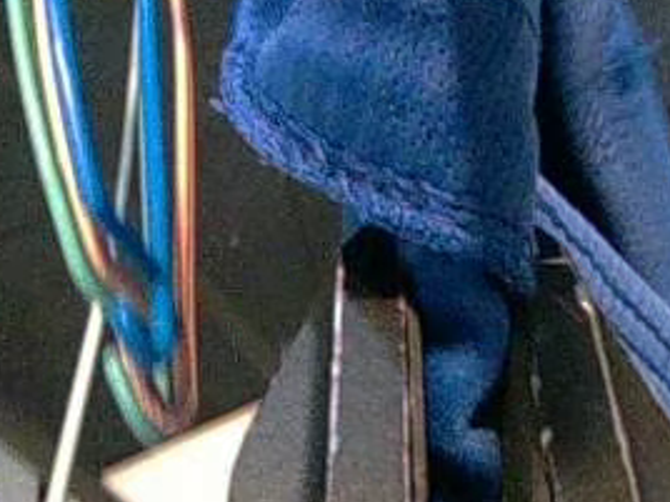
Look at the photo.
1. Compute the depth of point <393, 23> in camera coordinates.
3.3 inches, roughly.
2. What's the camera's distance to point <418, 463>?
Point <418, 463> sits about 2.9 inches away.
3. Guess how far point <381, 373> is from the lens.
I'd estimate 3.1 inches.
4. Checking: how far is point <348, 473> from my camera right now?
Around 2.9 inches.
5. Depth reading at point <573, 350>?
About 3.2 inches from the camera.
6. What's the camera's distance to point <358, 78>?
The camera is 3.4 inches from point <358, 78>.
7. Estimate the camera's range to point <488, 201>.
Point <488, 201> sits about 3.3 inches away.
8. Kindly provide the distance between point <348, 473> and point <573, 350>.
They're about 0.8 inches apart.
